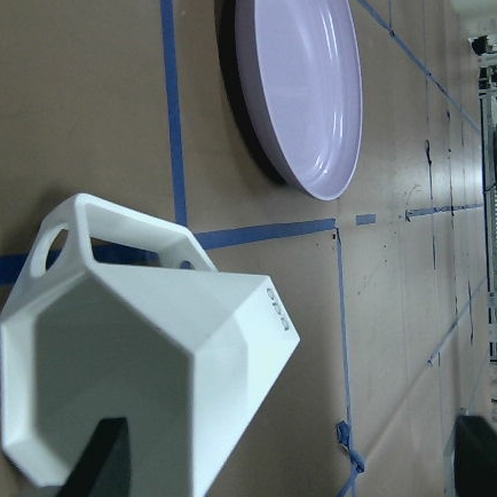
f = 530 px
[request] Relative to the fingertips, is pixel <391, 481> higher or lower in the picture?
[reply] Lower
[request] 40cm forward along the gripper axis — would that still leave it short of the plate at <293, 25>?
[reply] No
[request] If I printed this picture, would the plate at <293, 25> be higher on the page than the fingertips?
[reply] Yes
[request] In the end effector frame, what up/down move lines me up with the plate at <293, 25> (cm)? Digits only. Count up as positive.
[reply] 18.7
